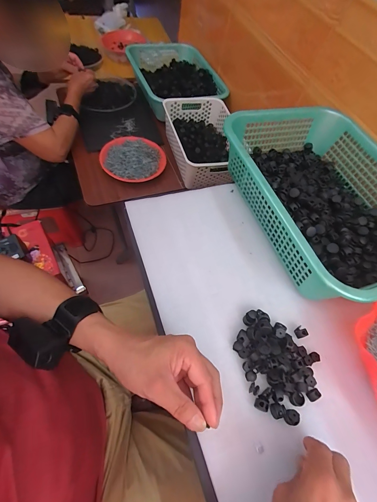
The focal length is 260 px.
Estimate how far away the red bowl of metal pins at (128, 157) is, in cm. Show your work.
Edge pixels: (99, 160), (166, 160)
Physical span ~ 20.9 cm
Apparent span = 166 - 99 = 67 px
Depth = focal length * physical span / apparent span = 260 * 20.9 / 67 = 81.1 cm
